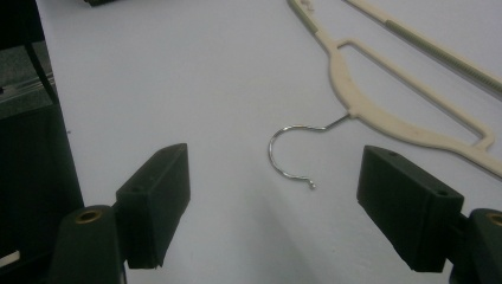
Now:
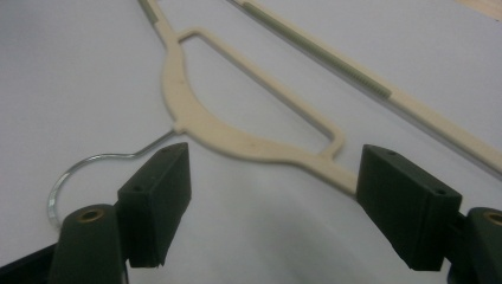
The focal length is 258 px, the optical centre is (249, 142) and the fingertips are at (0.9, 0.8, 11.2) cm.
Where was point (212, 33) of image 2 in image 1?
[364, 44]
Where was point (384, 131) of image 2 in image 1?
out of view
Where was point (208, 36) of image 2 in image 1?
[361, 45]
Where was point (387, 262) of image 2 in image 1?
out of view
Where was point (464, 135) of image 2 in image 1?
out of view
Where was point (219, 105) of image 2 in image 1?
[380, 101]
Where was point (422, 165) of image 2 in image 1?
out of view
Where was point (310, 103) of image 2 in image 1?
[458, 106]
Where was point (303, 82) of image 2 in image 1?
[449, 89]
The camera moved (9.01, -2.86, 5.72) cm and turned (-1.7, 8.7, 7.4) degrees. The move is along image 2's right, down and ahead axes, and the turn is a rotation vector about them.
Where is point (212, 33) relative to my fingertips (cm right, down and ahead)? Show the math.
Match in image 1: (364, 44)
Lens distortion: small
Corrected for the turn = (364, 44) rotated by (1.7, -8.7, -7.4) degrees = (308, 29)
Parallax in x = 308 − 212 = 96 px
Pixels from centre = 308 − 249 = 59 px
Depth = (focal length × move right − pixels from centre × move ahead) ÷ parallax = (258 × 9.01 − 59 × 5.72) ÷ 96 = (2324.58 − 337.48) ÷ 96 = 1987.1 ÷ 96 = 20.7 cm
Right of the camera = (x − centre x) × depth ÷ focal length = (212 − 249) × 20.7 ÷ 258 = -3.0 cm
Down from the camera = (y − centre y) × depth ÷ focal length = (33 − 142) × 20.7 ÷ 258 = -8.7 cm
Offset = (right, down, depth) − fingertips = (-3.0, -8.7, 20.7) − (0.9, 0.8, 11.2) = (-3.9, -9.5, 9.5) cm
Between the fingers? no
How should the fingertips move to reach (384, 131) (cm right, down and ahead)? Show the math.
Match in image 1: out of view, so can't triangulate
Depth by eye ≈ 16.0 cm
Right of the camera = (x − centre x) × depth ÷ focal length = (384 − 249) × 16.0 ÷ 258 = 8.4 cm
Down from the camera = (y − centre y) × depth ÷ focal length = (131 − 142) × 16.0 ÷ 258 = -0.7 cm
Offset = (right, down, depth) − fingertips = (8.4, -0.7, 16.0) − (0.9, 0.8, 11.2) = (7.5, -1.5, 4.8) cm
Between the fingers? no
